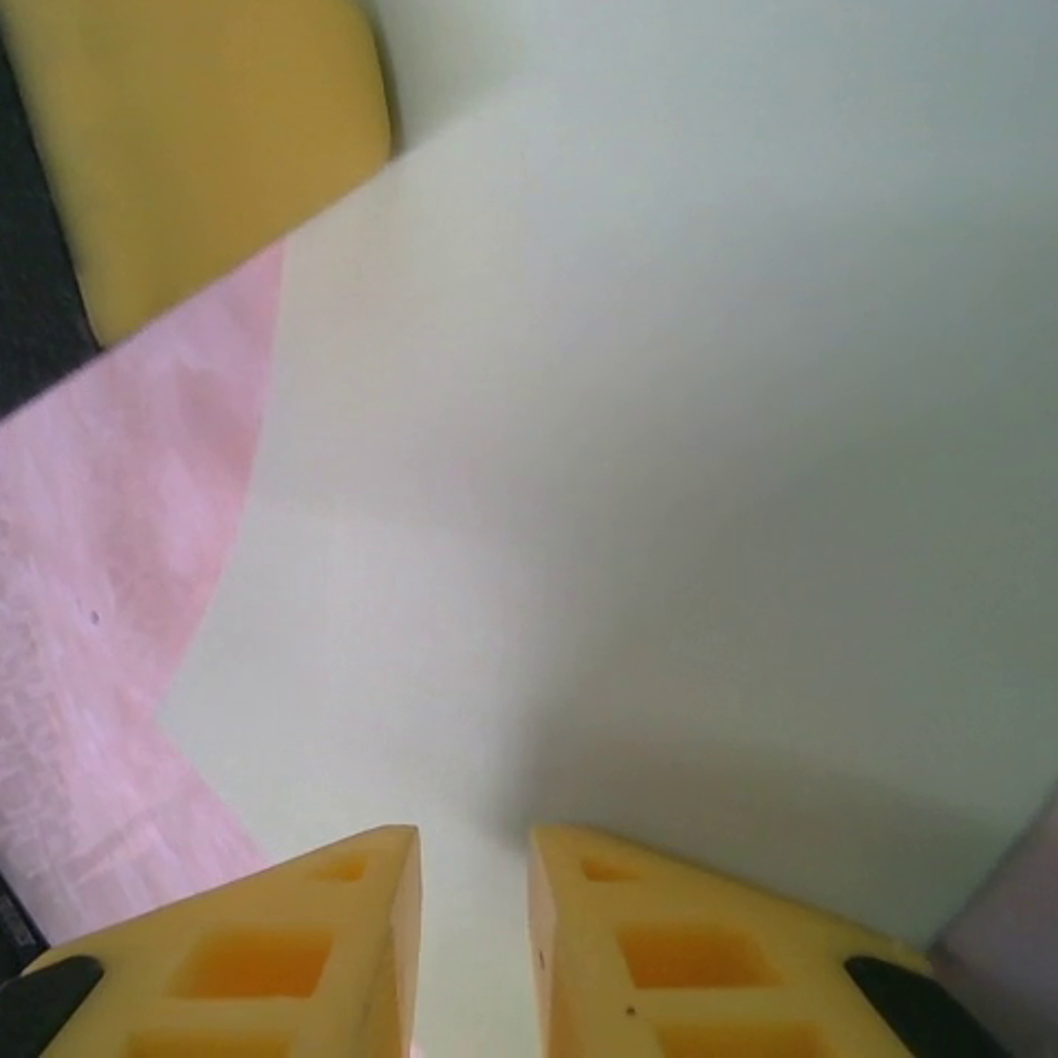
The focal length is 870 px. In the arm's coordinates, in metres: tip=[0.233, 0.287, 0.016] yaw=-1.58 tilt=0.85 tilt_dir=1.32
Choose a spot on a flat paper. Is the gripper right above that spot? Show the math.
Flat paper: at (717, 441)
Spot straight below the gripper: (530, 835)
Offset right in the image ≈ 0.022 m
Offset up in the image ≈ 0.047 m
Image right, in the arm's axes = (cos(yaw), sin(yaw)) = (cos(-1.58), sin(-1.58)) = (-0.009, -1.000)
Image up, in the arm's axes = (-sin(yaw), cos(yaw)) = (1.000, -0.009)
Move = offset right × image right + offset up × image up = 0.022 × (-0.009, -1.000) + 0.047 × (1.000, -0.009) = (0.047, -0.022) m
Target = tip + move = (0.233, 0.287) + (0.047, -0.022) = (0.280, 0.265) m
Distance to move = √(0.047² + (-0.022)²) = 0.052 m
Lined up (within 0.02 m)? 0.052 ≥ 0.02, so no
